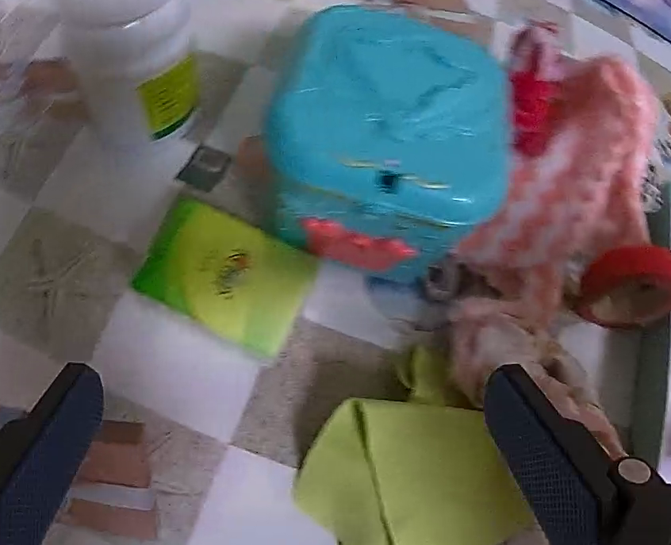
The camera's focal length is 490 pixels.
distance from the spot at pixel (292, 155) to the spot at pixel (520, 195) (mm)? approx 109 mm
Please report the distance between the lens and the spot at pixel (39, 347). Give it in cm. 18.1 cm, roughly.
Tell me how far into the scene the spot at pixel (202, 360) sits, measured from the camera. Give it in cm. Its depth is about 19.3 cm.
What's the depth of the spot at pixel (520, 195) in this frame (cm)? Somewhere near 19.8 cm.
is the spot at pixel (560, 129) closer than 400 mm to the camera yes
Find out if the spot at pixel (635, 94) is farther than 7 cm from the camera yes
